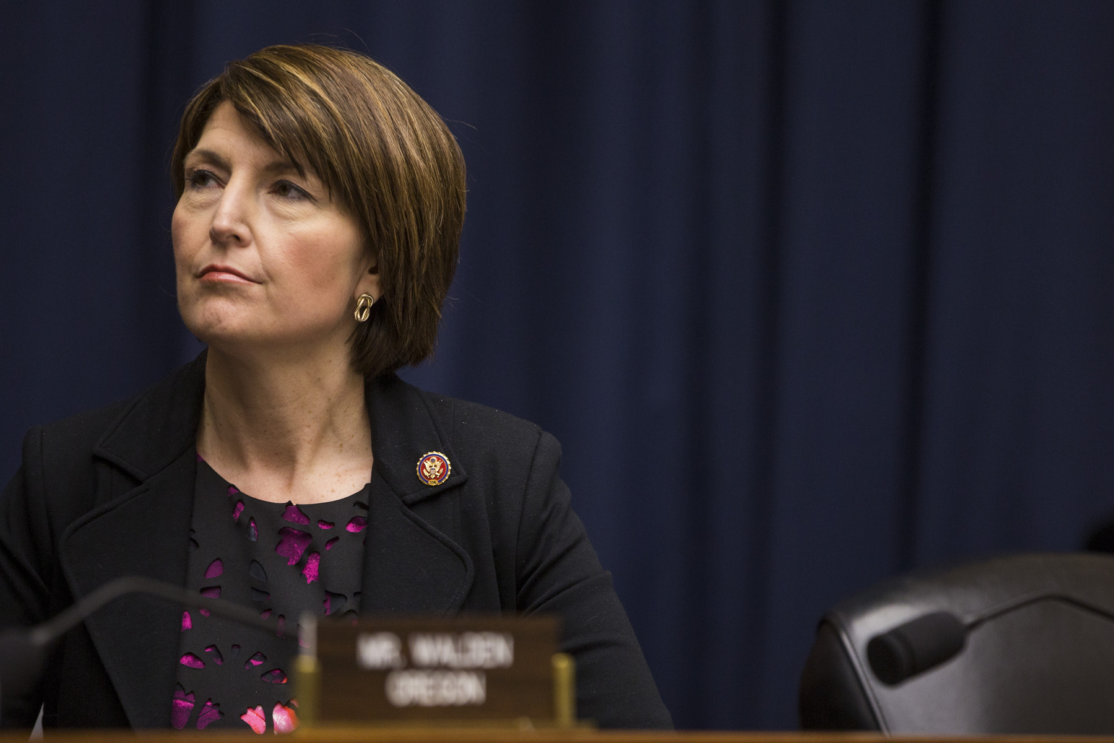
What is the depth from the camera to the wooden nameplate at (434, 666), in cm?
389.5
